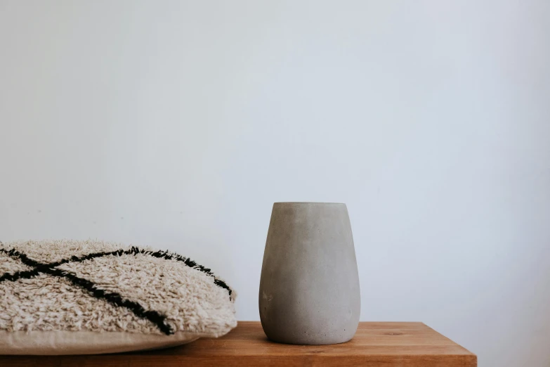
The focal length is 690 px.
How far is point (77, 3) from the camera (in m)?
1.33
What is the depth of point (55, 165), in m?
1.31
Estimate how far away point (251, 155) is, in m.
1.33
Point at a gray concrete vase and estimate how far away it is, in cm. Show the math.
Location: (309, 275)
Edges: (309, 202), (310, 343)
Apparent size = √((310 − 309)² + (343 − 202)²) = 141 px
Real size ≈ 21.0 cm
Depth = focal length × real size ÷ apparent size = 690 × 21.0 ÷ 141 = 102.8 cm
